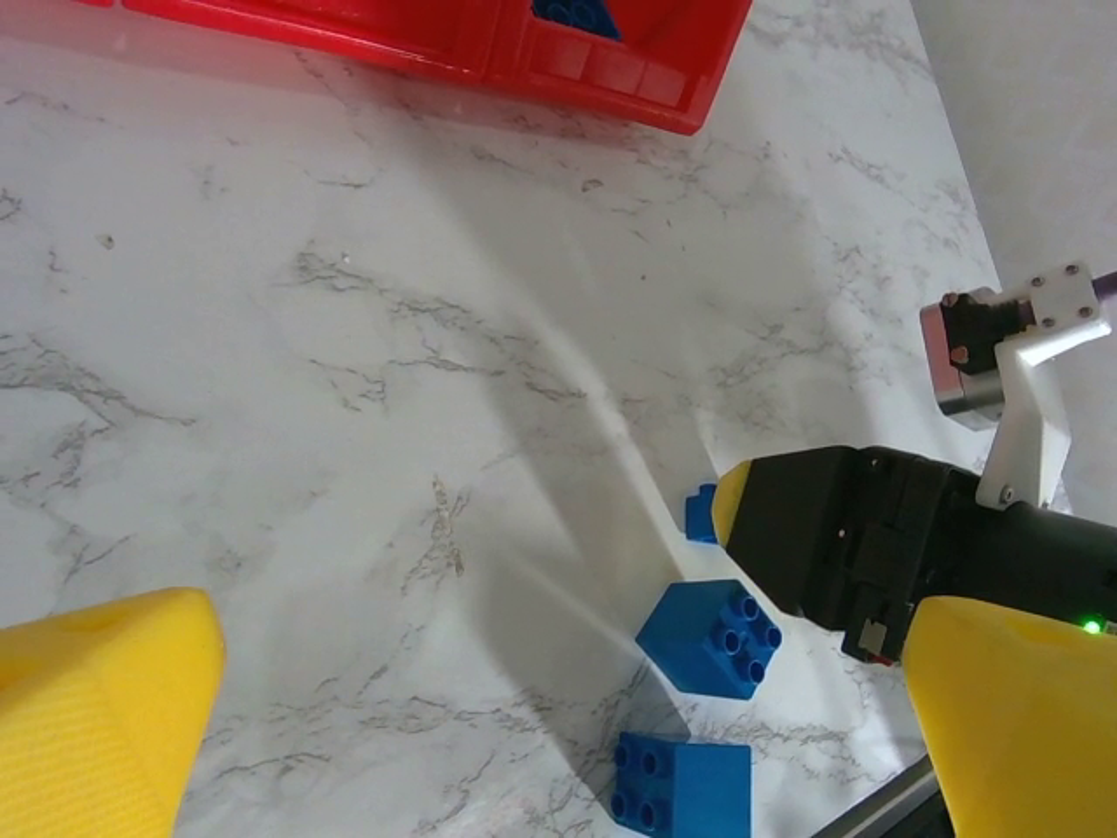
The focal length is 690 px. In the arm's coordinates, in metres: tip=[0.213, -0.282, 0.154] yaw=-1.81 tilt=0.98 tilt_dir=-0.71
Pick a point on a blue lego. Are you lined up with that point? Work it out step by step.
Blue lego: at (711, 638)
Where the gripper would land if lowered vertically: (299, 630)
Offset right in the picture ≈ 0.134 m
Offset up in the picture ≈ 0.000 m
Picture right, in the arm's axes = (cos(yaw), sin(yaw)) = (cos(-1.81), sin(-1.81)) = (-0.237, -0.972)
Picture up, in the arm's axes = (-sin(yaw), cos(yaw)) = (0.972, -0.237)
Move = offset right × picture right + offset up × picture up = 0.134 × (-0.237, -0.972) + 0.000 × (0.972, -0.237) = (-0.032, -0.130) m
New position = tip + move = (0.213, -0.282) + (-0.032, -0.130) = (0.181, -0.412) m
Distance to move = √((-0.032)² + (-0.130)²) = 0.134 m
Lined up (within 0.02 m)? 0.134 ≥ 0.02, so no
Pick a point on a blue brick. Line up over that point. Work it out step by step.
Blue brick: at (695, 531)
Where the gripper would land if lowered vertically: (299, 630)
Offset right in the picture ≈ 0.161 m
Offset up in the picture ≈ 0.045 m
Picture right, in the arm's axes = (cos(yaw), sin(yaw)) = (cos(-1.81), sin(-1.81)) = (-0.237, -0.972)
Picture up, in the arm's axes = (-sin(yaw), cos(yaw)) = (0.972, -0.237)
Move = offset right × picture right + offset up × picture up = 0.161 × (-0.237, -0.972) + 0.045 × (0.972, -0.237) = (0.006, -0.167) m
New position = tip + move = (0.213, -0.282) + (0.006, -0.167) = (0.219, -0.449) m
Distance to move = √(0.006² + (-0.167)²) = 0.167 m
Lined up already (within 0.02 m)? 0.167 ≥ 0.02, so no
